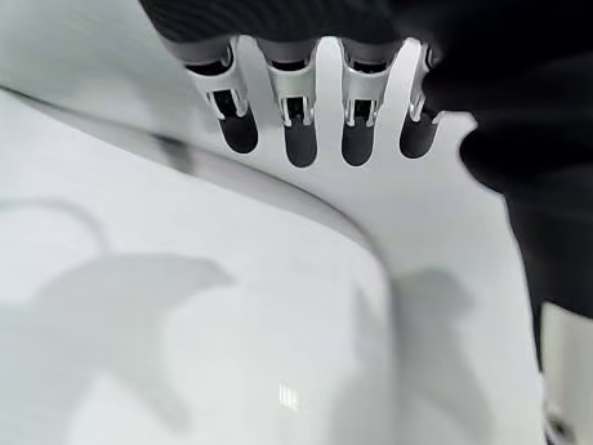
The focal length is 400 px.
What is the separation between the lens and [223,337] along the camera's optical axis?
32.3 centimetres

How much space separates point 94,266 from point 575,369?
288mm

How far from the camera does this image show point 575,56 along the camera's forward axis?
0.050 meters

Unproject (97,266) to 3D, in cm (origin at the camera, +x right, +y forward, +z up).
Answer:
(-13.9, 29.3, -3.1)

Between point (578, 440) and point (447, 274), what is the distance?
345 millimetres

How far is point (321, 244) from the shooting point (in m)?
0.392

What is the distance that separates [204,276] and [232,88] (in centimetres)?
20.3

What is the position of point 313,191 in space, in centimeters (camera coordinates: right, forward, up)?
(1.7, 38.7, 3.0)

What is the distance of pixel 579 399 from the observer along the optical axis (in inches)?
3.54

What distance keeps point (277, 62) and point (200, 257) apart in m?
0.208

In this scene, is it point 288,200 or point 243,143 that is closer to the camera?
point 243,143

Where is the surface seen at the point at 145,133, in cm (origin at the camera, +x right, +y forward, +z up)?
(-12.3, 33.7, 7.3)

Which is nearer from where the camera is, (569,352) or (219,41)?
(569,352)

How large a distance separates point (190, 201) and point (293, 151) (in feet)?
0.507

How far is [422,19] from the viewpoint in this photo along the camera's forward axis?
62 mm

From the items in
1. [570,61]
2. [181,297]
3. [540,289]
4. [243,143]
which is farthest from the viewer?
[181,297]

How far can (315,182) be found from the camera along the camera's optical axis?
1.234ft

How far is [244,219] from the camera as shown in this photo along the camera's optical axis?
1.162 feet

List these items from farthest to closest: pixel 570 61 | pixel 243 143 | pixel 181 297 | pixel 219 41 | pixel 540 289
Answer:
pixel 181 297
pixel 243 143
pixel 219 41
pixel 540 289
pixel 570 61

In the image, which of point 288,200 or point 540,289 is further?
point 288,200

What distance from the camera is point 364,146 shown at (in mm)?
208

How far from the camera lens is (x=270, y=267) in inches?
14.06

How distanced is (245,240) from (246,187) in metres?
0.049
